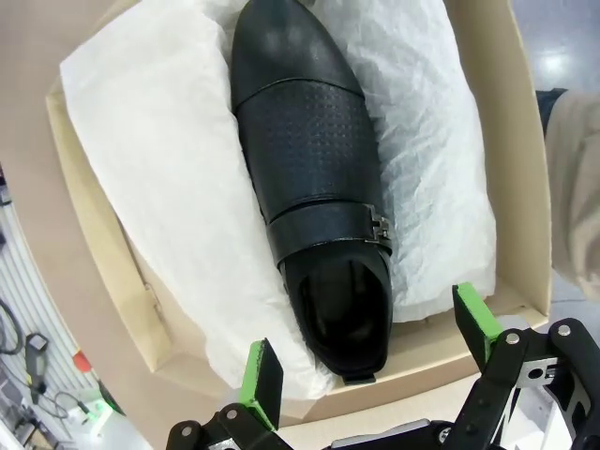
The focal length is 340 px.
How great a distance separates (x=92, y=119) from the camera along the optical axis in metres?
0.214

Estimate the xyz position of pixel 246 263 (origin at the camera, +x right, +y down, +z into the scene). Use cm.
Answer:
(-3.7, 2.2, 22.8)

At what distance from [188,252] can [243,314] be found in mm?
62

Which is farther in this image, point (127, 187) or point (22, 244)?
point (22, 244)

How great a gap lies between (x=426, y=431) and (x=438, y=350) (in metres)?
0.210

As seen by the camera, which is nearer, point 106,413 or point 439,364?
point 439,364

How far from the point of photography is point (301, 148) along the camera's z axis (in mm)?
184

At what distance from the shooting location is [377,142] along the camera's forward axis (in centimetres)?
21.4

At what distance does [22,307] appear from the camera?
1.766 ft

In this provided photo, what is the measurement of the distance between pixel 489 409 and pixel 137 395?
50.5cm

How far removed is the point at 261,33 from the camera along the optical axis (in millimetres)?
175

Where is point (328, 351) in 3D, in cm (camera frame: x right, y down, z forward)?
(1.8, 7.9, 21.5)

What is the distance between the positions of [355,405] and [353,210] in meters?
0.335

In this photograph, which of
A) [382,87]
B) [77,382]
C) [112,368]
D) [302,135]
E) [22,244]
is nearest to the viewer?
[302,135]

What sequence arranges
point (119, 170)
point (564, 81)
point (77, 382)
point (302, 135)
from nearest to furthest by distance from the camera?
1. point (302, 135)
2. point (119, 170)
3. point (77, 382)
4. point (564, 81)

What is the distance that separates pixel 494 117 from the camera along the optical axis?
0.262m

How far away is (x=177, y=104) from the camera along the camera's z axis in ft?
0.643

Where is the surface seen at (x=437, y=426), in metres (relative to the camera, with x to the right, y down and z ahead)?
(0.038, 0.055, 0.080)

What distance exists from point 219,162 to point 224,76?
5.3 cm

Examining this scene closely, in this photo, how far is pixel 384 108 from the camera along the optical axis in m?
0.208

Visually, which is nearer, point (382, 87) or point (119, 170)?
point (382, 87)

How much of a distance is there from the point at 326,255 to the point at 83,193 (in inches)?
10.41

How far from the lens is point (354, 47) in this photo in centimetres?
20.3
